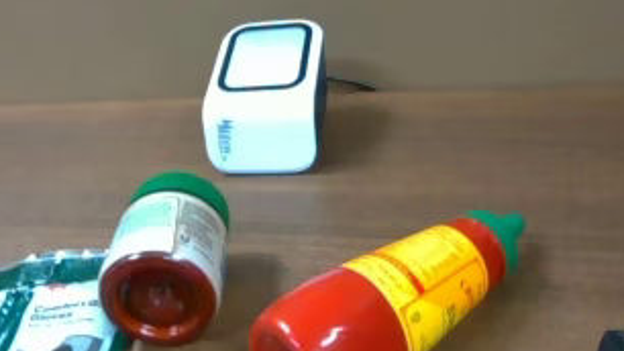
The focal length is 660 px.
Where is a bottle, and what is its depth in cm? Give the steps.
Location: (343, 335)
Endpoints: (354, 260), (430, 348)
Size in pixels = √((430 − 354)² + (348 − 260)²) = 116 px
True size ≈ 5.1 cm
Depth = focal length × true size ÷ size in pixels = 660 × 5.1 ÷ 116 = 29.0 cm
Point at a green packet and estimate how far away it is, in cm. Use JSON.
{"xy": [39, 345], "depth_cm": 35.7}
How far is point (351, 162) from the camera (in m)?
0.519
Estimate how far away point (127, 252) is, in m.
0.341
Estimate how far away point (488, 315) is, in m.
0.349
